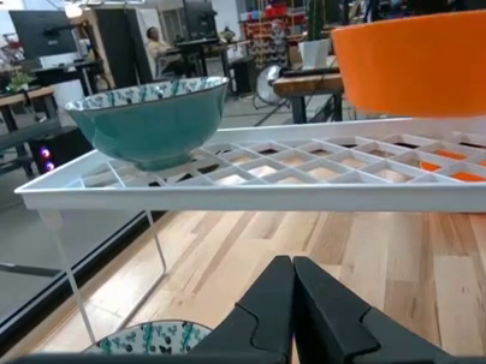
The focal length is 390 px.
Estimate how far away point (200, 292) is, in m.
0.38
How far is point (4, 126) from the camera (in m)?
3.15
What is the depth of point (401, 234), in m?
0.42
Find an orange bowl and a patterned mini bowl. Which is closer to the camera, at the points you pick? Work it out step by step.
Orange bowl: pixel (446, 64), depth: about 17.9 cm
Patterned mini bowl: pixel (144, 123), depth: about 25.6 cm
Depths: 17.9 < 25.6
Closer: orange bowl
